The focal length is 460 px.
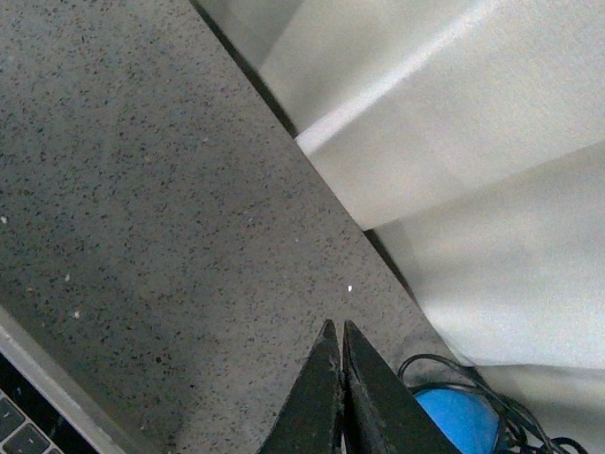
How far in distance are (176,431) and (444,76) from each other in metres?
0.247

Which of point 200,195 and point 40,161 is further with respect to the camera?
point 200,195

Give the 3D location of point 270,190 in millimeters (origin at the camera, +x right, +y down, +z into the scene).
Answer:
(-23, -26, 328)

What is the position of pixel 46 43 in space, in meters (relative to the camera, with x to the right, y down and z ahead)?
(-0.161, -0.116, 0.282)

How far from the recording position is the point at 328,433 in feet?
0.216

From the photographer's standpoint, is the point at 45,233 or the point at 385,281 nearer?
the point at 45,233

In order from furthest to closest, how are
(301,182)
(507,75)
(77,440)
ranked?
1. (301,182)
2. (77,440)
3. (507,75)

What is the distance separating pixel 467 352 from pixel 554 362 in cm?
7.7

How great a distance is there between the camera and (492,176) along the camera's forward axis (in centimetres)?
23.9

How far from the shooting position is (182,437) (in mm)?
272

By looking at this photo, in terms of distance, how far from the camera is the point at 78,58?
289mm

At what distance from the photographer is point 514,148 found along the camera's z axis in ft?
0.714

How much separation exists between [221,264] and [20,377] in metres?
0.129

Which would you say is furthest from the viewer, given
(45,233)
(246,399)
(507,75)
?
(246,399)

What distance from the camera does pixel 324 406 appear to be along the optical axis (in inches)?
2.82

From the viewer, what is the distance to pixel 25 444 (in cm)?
22.9

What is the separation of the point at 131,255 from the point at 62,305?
48mm

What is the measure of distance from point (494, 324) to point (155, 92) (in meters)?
0.277

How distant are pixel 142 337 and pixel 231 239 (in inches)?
3.31

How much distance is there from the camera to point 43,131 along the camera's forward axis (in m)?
0.271

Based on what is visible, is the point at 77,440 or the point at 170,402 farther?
the point at 170,402

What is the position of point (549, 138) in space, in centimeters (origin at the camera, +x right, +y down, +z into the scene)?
(10.8, -3.9, 20.2)

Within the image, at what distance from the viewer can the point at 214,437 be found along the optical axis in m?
0.280
